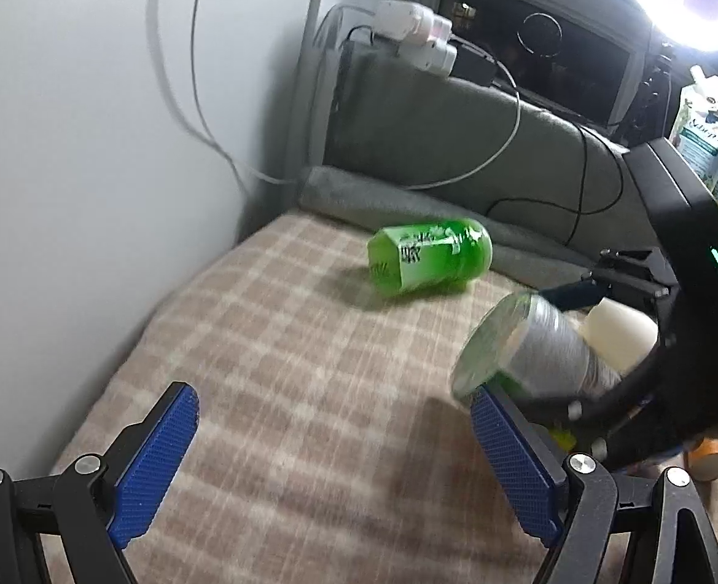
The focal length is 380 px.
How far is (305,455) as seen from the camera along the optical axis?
8.31 inches

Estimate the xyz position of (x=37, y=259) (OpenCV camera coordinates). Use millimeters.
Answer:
(-196, -19, 169)

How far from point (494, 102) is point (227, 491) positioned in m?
0.44

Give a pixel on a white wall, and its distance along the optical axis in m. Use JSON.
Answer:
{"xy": [36, 120], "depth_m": 0.132}

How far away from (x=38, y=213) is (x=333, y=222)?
0.32 meters

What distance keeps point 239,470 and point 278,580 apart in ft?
0.23

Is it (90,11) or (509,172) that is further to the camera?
(509,172)

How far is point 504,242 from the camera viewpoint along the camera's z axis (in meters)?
0.43

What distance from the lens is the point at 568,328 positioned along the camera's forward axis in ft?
0.62

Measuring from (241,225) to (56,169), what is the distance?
28.6 centimetres

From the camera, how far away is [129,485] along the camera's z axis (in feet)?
0.21

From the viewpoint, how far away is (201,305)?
11.41 inches

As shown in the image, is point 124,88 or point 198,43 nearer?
point 124,88

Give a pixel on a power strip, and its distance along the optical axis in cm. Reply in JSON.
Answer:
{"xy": [416, 33], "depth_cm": 33.9}

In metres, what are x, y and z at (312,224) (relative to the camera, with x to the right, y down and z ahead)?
(-0.052, -0.076, 0.423)

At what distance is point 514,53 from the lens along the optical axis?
928 millimetres

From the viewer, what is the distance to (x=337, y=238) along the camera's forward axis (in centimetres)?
41.1

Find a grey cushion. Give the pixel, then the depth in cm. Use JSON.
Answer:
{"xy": [464, 149], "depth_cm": 41.3}

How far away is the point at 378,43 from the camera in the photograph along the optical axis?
394 millimetres
